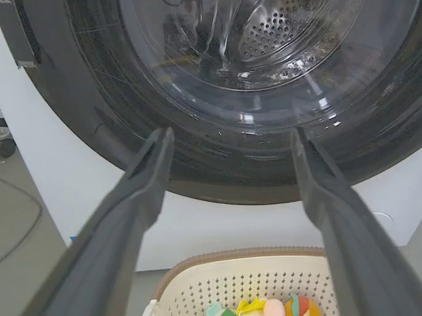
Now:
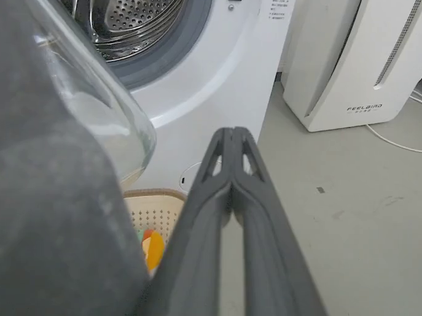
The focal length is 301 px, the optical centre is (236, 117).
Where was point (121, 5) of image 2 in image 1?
[261, 33]
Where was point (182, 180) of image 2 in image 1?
hidden
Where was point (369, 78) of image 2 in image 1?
out of view
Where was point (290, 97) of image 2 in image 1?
out of view
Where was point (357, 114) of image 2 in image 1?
out of view
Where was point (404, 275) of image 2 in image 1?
out of view
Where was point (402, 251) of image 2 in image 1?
out of view
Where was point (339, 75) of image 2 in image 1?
out of view
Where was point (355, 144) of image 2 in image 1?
out of view
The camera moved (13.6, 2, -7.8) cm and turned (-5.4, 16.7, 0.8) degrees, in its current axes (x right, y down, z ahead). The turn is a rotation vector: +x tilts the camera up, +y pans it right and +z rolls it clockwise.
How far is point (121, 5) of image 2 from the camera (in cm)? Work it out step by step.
In image 1: (261, 33)
Lens distortion: small
Without the rotation = (261, 33) rotated by (5.4, -16.7, -0.8) degrees = (170, 0)
Parallax in x = 170 − 121 = 49 px
Pixels from centre = 170 − 236 = -66 px
Depth = (focal length × move right − pixels from centre × move ahead) ÷ parallax = (301 × 13.6 − (-66) × (-7.8)) ÷ 49 = (4093.6 − 514.8) ÷ 49 = 3578.8 ÷ 49 = 73.0 cm
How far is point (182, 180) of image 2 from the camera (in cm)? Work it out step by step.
In image 1: hidden, so can't triangulate
Depth ≈ 64.5 cm
